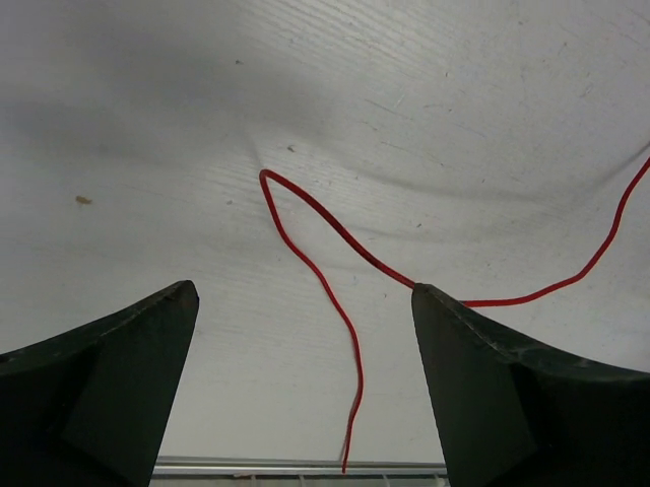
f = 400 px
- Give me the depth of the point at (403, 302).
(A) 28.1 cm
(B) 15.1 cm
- A
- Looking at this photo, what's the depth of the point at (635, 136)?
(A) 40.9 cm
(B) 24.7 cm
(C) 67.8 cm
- B
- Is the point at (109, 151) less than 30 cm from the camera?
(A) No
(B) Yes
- B
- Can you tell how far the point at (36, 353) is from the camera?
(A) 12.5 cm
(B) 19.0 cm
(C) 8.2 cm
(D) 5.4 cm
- C
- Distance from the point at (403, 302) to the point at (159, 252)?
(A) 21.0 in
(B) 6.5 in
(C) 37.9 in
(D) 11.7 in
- B
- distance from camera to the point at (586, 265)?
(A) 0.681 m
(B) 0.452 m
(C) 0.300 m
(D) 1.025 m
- C
